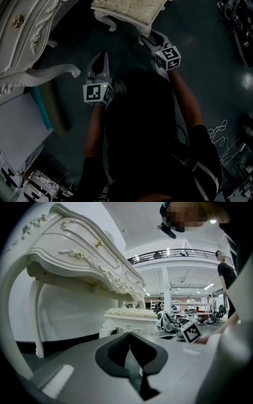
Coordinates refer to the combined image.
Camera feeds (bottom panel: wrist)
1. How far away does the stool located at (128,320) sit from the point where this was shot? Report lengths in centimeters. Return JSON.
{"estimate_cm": 27.2}
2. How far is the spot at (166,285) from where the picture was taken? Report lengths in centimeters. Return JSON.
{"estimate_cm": 209.1}
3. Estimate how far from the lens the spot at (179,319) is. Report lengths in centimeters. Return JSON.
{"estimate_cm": 132.4}
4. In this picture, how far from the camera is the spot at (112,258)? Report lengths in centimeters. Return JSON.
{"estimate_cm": 26.7}
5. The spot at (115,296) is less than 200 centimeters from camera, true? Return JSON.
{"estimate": true}
